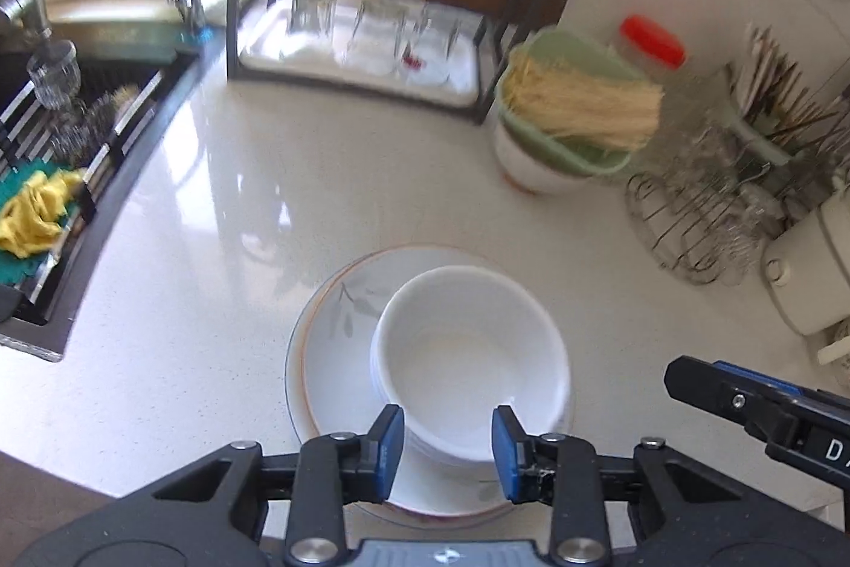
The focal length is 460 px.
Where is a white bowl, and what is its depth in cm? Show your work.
Location: (525, 172)
Edges: (493, 145), (571, 193)
Span in pixels = √((571 − 493)² + (193 − 145)²) = 92 px
Physical span ≈ 8.8 cm
Distance = focal length × physical span / span in pixels = 460 × 8.8 / 92 = 44.0 cm
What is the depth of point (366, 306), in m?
0.312
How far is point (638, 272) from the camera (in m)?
0.467
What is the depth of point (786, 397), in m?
0.124
